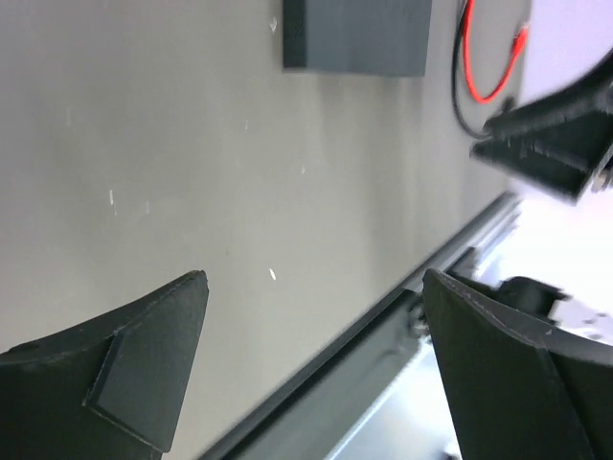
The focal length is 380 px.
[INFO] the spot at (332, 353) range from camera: 41 cm.
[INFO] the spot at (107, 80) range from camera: 19 cm.
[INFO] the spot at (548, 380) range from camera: 7 cm.
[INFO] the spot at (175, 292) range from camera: 12 cm.
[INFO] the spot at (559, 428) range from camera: 7 cm.
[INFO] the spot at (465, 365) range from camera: 11 cm.
